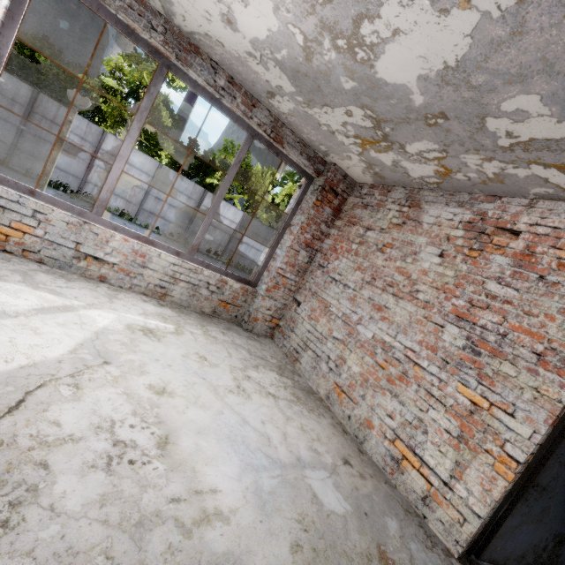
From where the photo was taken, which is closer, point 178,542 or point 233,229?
point 178,542

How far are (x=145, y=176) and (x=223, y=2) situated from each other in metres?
16.0

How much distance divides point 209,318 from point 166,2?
3.88 m

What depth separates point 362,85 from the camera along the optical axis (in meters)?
2.56

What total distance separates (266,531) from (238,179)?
25707 mm

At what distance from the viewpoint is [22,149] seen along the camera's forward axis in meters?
13.5

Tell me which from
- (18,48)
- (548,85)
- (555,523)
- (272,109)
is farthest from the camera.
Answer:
(18,48)

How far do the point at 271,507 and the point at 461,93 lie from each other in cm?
325

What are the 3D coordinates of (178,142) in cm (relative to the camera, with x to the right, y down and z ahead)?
(-715, -965, 1948)

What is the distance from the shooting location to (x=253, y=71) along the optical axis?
10.8ft

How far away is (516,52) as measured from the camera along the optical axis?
1639 millimetres

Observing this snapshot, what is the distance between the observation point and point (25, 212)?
3189 mm

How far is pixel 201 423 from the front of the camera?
231 centimetres

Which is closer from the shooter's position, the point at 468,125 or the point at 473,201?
the point at 468,125

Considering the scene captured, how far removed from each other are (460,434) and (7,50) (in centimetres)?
573

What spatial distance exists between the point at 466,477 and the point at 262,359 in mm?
2606

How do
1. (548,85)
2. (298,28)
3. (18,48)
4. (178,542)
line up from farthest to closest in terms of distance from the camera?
(18,48) → (298,28) → (548,85) → (178,542)

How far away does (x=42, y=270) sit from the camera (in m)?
3.31

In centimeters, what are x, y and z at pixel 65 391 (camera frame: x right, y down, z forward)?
(-148, 75, 193)

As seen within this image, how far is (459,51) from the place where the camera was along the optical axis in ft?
5.93

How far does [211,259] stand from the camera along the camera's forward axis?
18328 mm

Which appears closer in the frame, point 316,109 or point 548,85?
point 548,85

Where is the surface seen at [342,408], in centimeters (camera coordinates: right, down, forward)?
(78, 162, 363)
